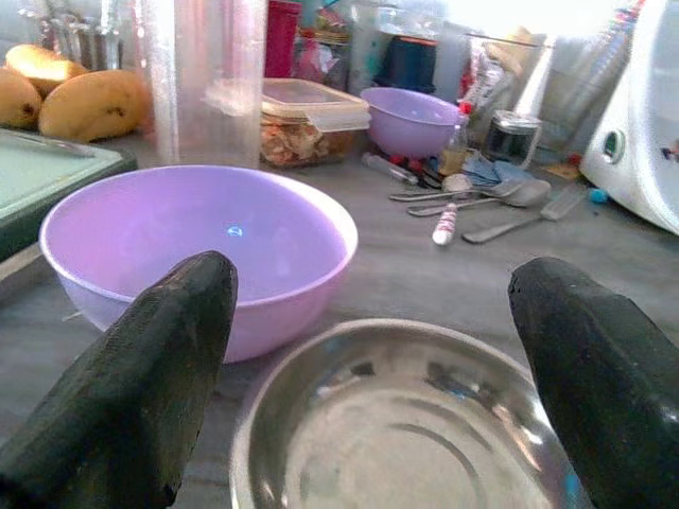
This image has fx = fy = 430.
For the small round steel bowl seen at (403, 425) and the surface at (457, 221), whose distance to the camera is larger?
The surface at (457, 221) is farther.
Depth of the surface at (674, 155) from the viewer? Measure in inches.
Its depth is about 15.9in.
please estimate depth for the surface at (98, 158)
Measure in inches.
Around 14.0in.
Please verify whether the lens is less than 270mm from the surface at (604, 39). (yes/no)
No
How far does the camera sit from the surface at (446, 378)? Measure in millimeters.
192mm, roughly.
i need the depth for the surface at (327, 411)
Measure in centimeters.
The depth is 18.2cm.
